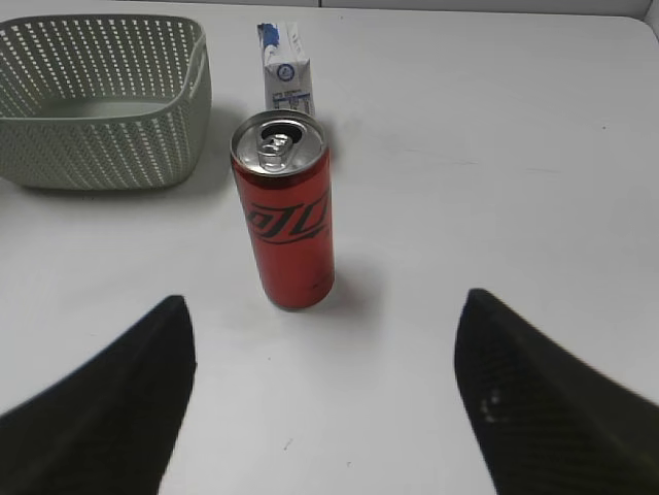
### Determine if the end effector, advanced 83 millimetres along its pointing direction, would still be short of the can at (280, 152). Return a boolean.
true

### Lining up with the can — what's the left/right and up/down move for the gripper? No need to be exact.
21 millimetres to the left; 0 millimetres up

